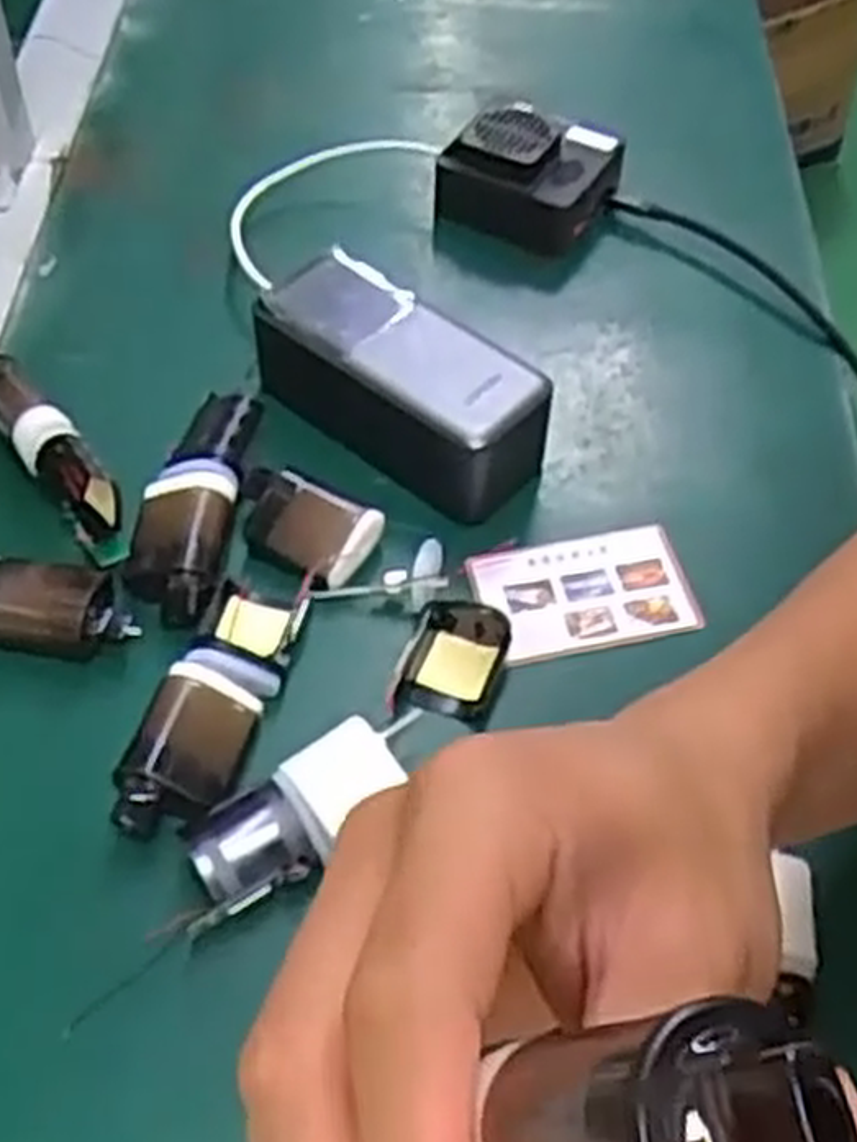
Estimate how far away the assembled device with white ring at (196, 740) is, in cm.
45.1
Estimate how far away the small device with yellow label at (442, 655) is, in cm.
47.5
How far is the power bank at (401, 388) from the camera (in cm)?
54.0
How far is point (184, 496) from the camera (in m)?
0.505
